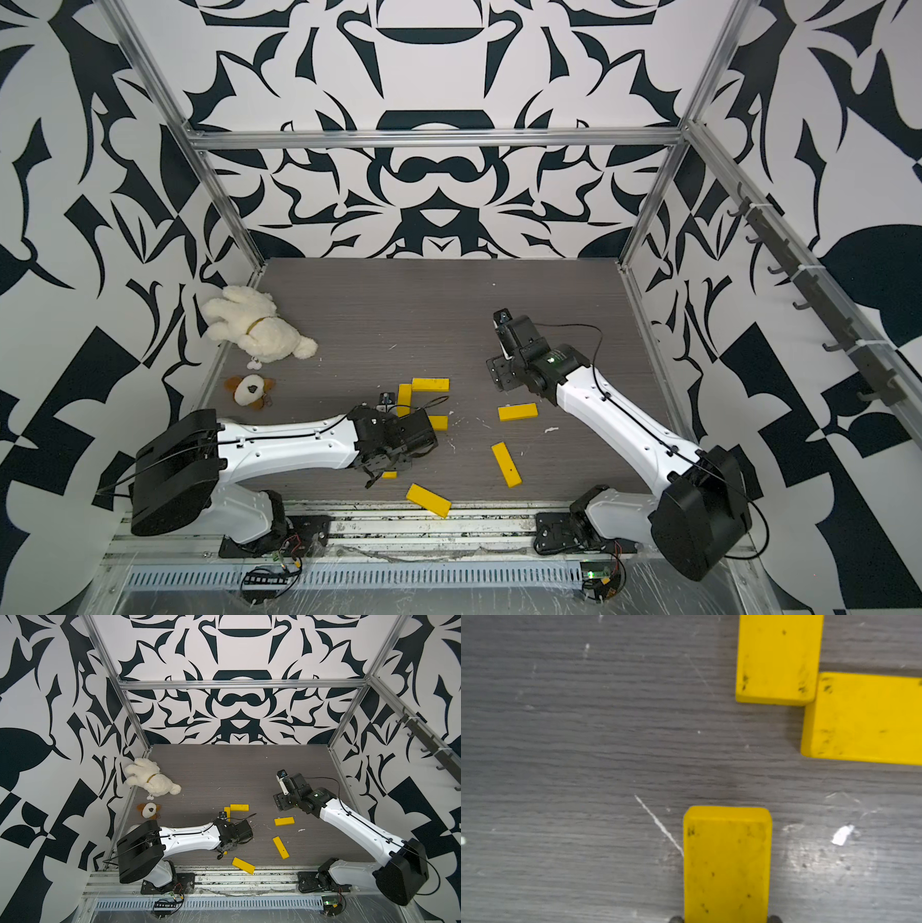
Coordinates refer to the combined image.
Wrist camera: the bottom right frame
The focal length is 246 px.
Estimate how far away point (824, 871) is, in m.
0.114
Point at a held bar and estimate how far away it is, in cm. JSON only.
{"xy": [726, 870], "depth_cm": 7.8}
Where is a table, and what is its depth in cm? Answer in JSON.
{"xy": [515, 771], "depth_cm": 11.2}
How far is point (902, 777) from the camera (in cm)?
10.5
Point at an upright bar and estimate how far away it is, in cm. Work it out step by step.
Location: (780, 641)
Opposite edges: (738, 639), (820, 643)
Size in the image = sqrt((820 - 738)**2 + (643 - 639)**2) = 82 px
Real size ~ 2.8 cm
Depth = focal length * real size / size in the image = 246 * 2.8 / 82 = 8.4 cm
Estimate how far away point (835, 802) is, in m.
0.108
